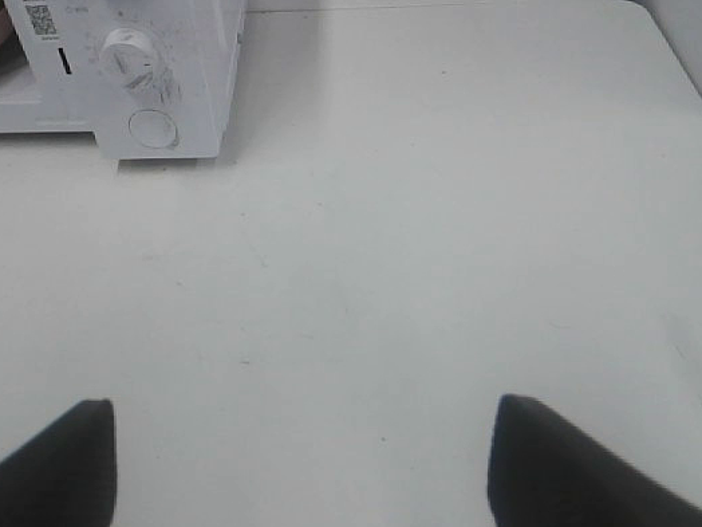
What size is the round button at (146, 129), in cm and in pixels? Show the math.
Real size ≈ 3.5 cm
Opposite edges: (130, 129), (177, 129)
Apparent size = 177 - 130 = 47 px
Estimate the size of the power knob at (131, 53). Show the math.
Real size ≈ 3.7 cm
Opposite edges: (117, 83), (142, 32)
Apparent size = sqrt((142 - 117)^2 + (83 - 32)^2) = 57 px
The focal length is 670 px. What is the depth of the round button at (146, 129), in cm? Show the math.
Depth = focal length * real size / apparent size = 670 * 3.5 / 47 = 49.9 cm
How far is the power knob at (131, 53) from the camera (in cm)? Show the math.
Depth = focal length * real size / apparent size = 670 * 3.7 / 57 = 43.5 cm
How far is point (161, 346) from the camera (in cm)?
42.8
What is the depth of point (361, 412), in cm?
39.0
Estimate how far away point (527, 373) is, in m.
0.40
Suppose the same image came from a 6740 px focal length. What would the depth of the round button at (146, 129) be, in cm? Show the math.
Depth = focal length * real size / apparent size = 6740 * 3.5 / 47 = 501.9 cm
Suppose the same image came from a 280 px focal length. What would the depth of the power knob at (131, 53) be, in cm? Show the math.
Depth = focal length * real size / apparent size = 280 * 3.7 / 57 = 18.2 cm
